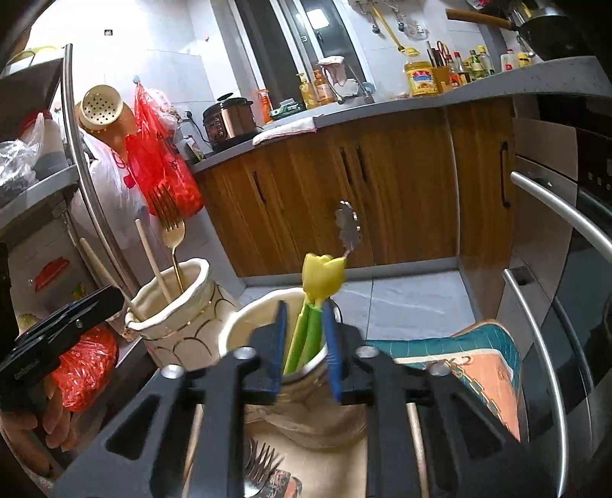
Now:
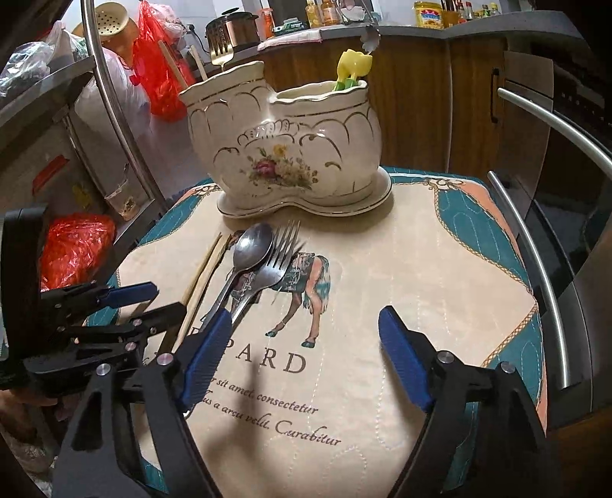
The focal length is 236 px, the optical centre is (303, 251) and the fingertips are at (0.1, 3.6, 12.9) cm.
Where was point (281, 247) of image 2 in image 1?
[260, 460]
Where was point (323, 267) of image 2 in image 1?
[297, 490]
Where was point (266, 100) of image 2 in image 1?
[213, 340]
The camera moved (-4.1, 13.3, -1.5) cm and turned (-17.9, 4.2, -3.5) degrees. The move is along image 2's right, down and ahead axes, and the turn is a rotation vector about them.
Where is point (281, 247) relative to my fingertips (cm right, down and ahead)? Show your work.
Match in image 1: (260, 460)
Lens distortion: too large to triangulate
Depth ≈ 20.3 cm
Right of the camera = (x - centre x) × depth / focal length = (281 - 303) × 20.3 / 236 = -1.9 cm
Down from the camera = (y - centre y) × depth / focal length = (247 - 251) × 20.3 / 236 = -0.3 cm
Offset = (right, down, depth) - fingertips = (-1.9, -0.3, 20.3) - (0.1, 3.6, 12.9) = (-2.0, -3.9, 7.4) cm
Between the fingers? no
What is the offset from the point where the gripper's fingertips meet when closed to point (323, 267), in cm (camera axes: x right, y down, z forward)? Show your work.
Match in image 1: (297, 490)
Lens distortion: too large to triangulate
Depth ≈ 18.1 cm
Right of the camera = (x - centre x) × depth / focal length = (323 - 303) × 18.1 / 236 = 1.5 cm
Down from the camera = (y - centre y) × depth / focal length = (267 - 251) × 18.1 / 236 = 1.2 cm
Offset = (right, down, depth) - fingertips = (1.5, 1.2, 18.1) - (0.1, 3.6, 12.9) = (1.4, -2.4, 5.2) cm
Between the fingers? no
